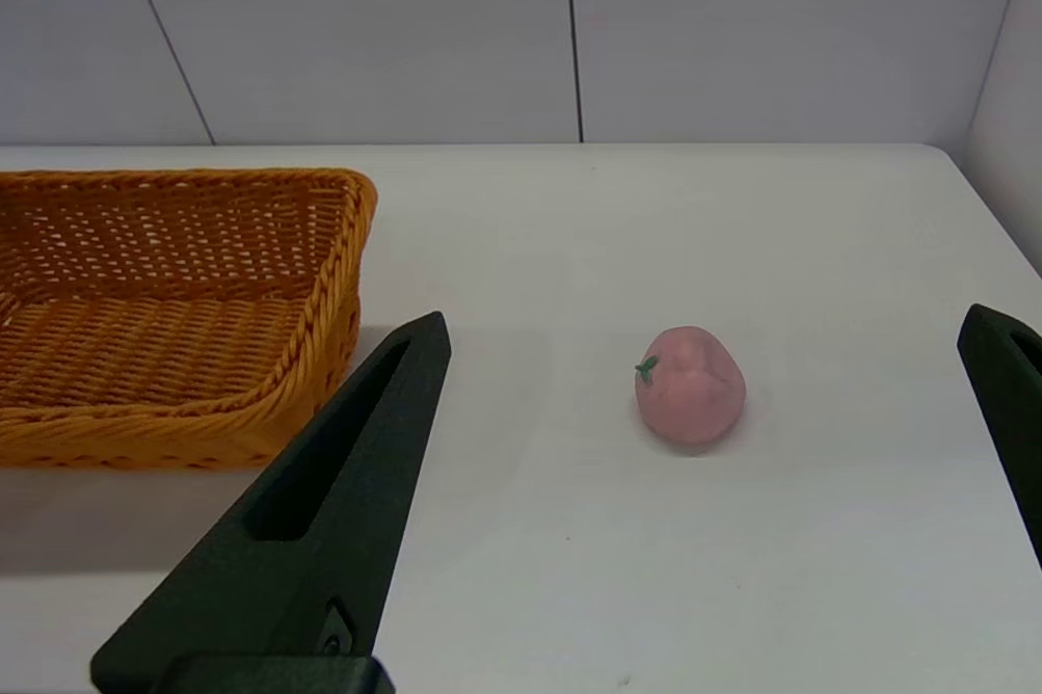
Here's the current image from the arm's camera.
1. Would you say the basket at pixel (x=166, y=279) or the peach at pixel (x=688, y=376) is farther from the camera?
Comparing the basket at pixel (x=166, y=279) with the peach at pixel (x=688, y=376), the object at greater depth is the basket.
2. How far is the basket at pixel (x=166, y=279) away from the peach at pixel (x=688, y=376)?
A string stretched from the basket at pixel (x=166, y=279) to the peach at pixel (x=688, y=376) would measure 0.457 m.
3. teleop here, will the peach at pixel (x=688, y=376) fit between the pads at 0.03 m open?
no
